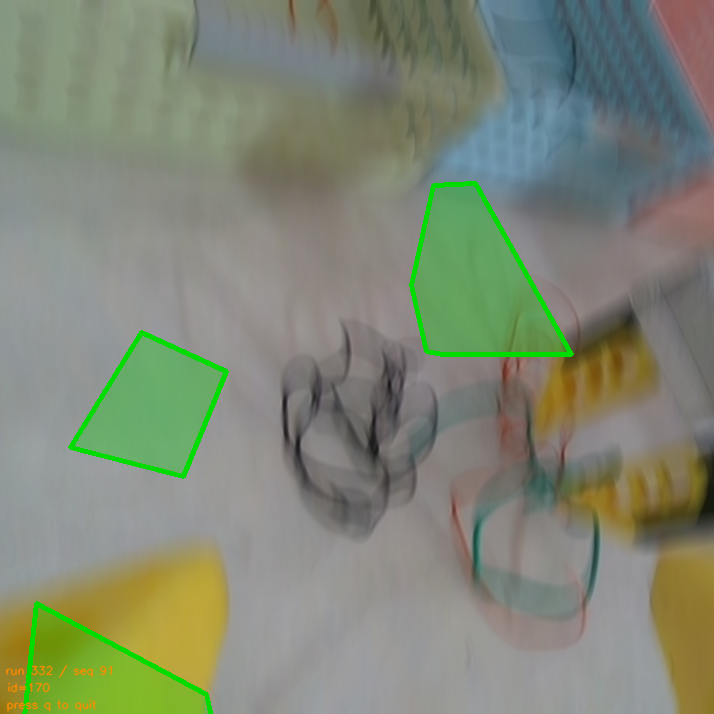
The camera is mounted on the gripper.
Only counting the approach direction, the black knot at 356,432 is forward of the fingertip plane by 6 inches.
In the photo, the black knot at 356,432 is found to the left of the gripper.
